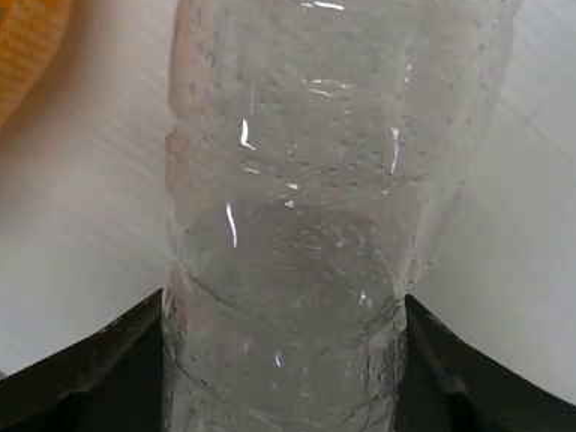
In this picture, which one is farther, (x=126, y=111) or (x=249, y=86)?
(x=126, y=111)

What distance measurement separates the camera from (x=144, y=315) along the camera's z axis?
123 mm

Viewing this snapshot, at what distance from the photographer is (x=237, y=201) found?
14.4cm

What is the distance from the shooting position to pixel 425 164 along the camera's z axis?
0.476 feet

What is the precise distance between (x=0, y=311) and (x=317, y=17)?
0.138 meters

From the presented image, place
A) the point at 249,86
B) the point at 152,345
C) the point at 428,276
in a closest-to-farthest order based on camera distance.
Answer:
the point at 152,345 → the point at 249,86 → the point at 428,276

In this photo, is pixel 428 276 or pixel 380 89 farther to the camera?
pixel 428 276

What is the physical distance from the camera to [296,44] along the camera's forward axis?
137 mm

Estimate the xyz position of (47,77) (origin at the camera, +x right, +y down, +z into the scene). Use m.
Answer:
(-0.066, -0.038, 0.165)

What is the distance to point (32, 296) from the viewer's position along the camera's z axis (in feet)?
0.618

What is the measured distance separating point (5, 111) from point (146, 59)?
39 mm

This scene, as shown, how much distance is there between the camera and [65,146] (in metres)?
0.171

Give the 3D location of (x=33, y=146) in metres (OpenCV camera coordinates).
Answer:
(-0.073, -0.020, 0.172)

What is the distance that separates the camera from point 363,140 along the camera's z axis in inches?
5.53

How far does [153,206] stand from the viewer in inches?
6.75

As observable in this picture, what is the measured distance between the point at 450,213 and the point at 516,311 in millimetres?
35
